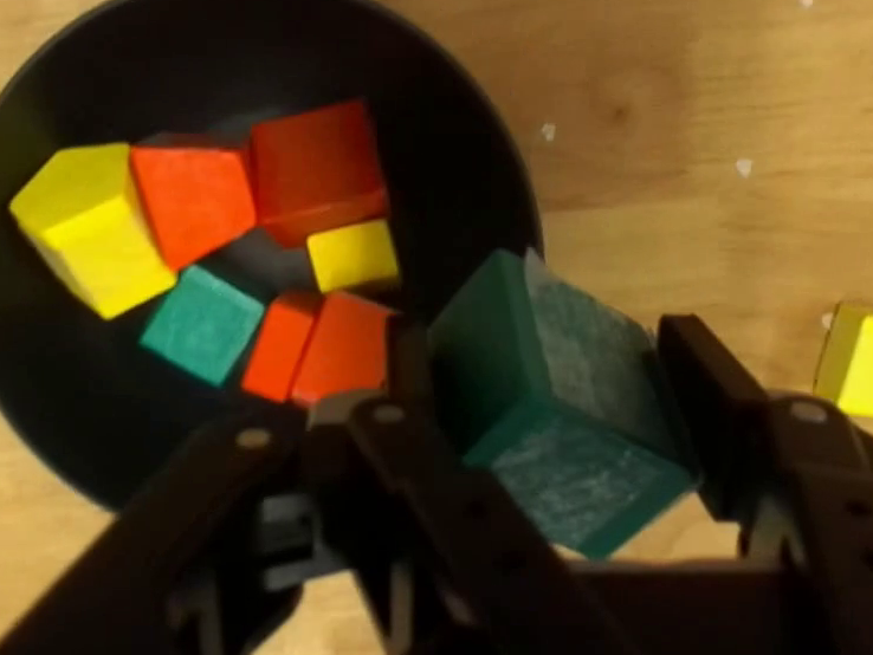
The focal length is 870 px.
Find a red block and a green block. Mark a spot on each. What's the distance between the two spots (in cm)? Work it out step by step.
Red block: pixel (319, 183), depth ≈ 26.9 cm
Green block: pixel (199, 334), depth ≈ 29.3 cm
Offset across the image ≈ 6.4 cm
Depth offset = 29.3 − 26.9 = 2.4 cm
Total distance = √(offset across the image² + depth offset²) = √(6.4² + 2.4²) = 6.8 cm
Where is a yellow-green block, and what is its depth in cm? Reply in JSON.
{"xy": [872, 369], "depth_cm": 31.4}
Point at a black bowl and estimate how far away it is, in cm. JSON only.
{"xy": [220, 50], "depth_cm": 27.5}
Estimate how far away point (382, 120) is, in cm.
29.5
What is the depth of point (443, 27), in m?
0.297
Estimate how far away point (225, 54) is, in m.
0.276
